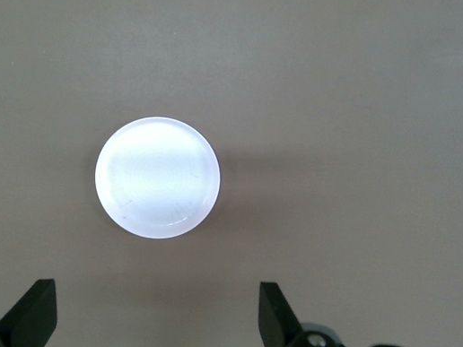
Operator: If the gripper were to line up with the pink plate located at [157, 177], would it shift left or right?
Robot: Left
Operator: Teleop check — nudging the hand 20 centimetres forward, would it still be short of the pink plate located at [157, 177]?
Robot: Yes
